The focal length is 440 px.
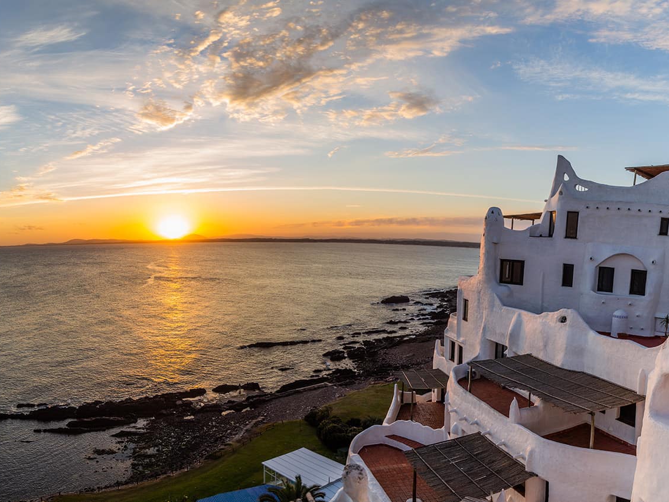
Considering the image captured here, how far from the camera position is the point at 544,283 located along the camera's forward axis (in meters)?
26.9

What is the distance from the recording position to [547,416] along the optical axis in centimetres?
1920

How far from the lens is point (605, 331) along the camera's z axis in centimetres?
2507

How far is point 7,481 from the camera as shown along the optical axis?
3563 cm

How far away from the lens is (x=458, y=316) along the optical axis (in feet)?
101

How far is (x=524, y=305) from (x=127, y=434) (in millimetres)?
37633

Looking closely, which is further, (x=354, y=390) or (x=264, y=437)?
(x=354, y=390)

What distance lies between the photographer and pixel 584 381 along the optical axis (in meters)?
18.6

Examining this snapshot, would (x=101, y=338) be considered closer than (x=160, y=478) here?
No

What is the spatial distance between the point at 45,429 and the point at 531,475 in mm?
45551

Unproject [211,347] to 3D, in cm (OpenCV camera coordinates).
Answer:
(-1985, 1558, 7125)

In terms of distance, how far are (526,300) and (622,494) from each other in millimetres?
13114

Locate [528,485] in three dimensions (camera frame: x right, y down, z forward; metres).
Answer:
(7.72, 9.33, 17.41)

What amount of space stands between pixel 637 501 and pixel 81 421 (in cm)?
4818

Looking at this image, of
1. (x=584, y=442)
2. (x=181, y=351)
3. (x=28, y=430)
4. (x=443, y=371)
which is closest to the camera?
(x=584, y=442)

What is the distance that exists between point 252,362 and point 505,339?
4550 centimetres

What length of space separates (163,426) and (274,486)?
79.4 feet

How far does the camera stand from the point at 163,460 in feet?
122

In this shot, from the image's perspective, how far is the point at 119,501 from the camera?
30213mm

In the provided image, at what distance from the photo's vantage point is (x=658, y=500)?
10.8 meters

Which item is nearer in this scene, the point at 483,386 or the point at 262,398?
the point at 483,386

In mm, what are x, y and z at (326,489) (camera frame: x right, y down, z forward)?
(-417, 12342, 22739)

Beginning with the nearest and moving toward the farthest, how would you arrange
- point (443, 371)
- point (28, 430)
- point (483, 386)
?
point (483, 386)
point (443, 371)
point (28, 430)
